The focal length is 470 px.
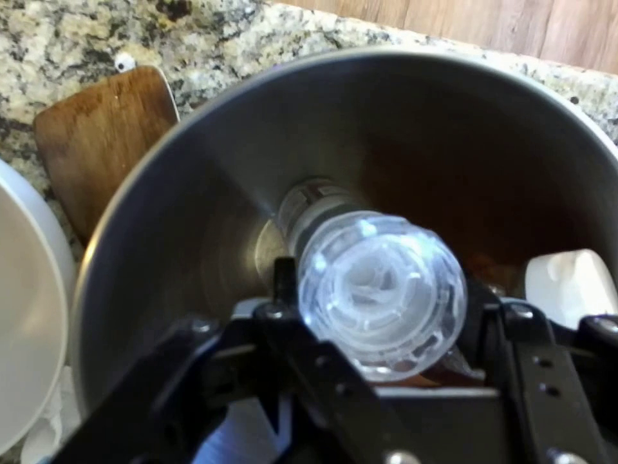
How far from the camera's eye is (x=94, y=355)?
0.146 m

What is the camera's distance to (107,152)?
0.769 ft

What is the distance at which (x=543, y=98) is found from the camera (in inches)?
5.70

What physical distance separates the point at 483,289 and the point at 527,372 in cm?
4.7

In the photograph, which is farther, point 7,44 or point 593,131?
point 7,44

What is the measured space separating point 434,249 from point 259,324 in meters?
0.063

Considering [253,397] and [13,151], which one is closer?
[253,397]

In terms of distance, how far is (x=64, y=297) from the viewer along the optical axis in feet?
0.631

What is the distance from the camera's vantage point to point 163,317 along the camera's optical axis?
0.644ft

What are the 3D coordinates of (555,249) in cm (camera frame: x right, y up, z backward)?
(10.2, -0.7, -20.3)

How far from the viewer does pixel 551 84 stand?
0.901 feet

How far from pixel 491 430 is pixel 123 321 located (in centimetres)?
12.4

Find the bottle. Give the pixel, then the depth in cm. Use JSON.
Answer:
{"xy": [380, 289], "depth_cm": 15.5}

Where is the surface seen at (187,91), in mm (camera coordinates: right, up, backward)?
(-64, 74, -245)

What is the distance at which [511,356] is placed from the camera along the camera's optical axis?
101 millimetres

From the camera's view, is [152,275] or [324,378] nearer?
[324,378]

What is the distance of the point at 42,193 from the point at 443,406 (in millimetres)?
232

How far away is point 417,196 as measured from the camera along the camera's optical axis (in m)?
0.242
